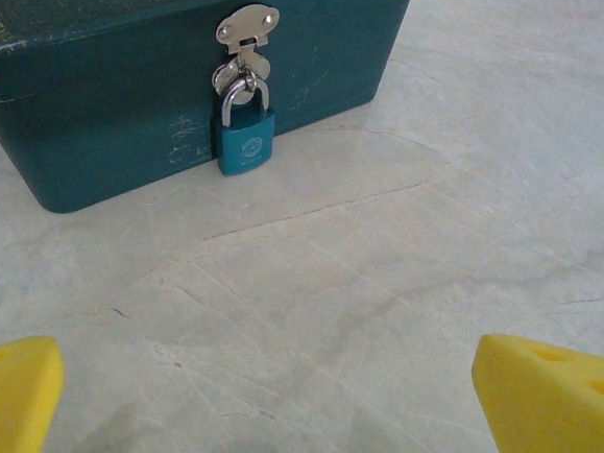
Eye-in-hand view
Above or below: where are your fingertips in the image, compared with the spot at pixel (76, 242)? below
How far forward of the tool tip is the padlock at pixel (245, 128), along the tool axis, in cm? 8.8
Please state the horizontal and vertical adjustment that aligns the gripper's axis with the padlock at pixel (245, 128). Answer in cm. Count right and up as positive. (-0.8, 2.9)
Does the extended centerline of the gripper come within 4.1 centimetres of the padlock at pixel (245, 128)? yes
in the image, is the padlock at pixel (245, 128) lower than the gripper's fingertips no
